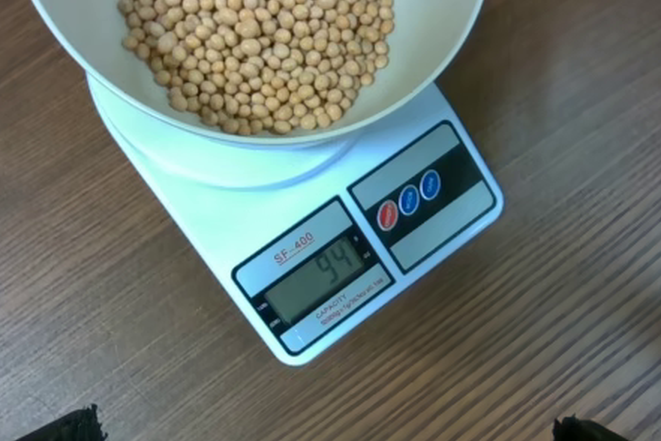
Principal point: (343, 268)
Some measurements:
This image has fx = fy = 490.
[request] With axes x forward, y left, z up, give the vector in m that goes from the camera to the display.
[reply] (0.251, 0.003, 0.002)
